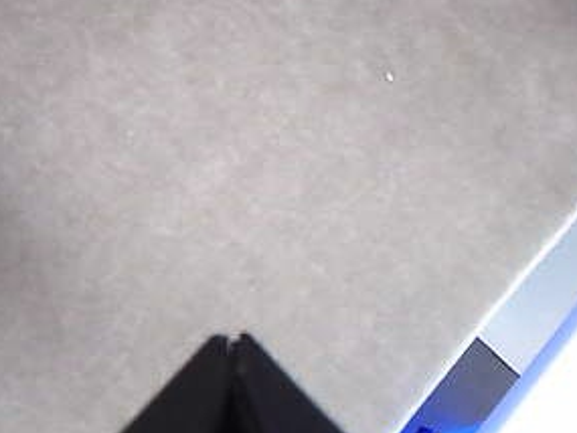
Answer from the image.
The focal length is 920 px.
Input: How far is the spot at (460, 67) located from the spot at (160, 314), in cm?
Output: ~16.6 cm
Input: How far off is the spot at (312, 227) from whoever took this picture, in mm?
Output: Approximately 357 mm.
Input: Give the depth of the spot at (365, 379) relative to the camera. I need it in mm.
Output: About 345 mm.
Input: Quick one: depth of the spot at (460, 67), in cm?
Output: It's roughly 39.2 cm from the lens.
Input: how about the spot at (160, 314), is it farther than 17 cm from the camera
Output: yes
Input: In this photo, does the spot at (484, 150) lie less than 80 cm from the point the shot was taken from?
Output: yes
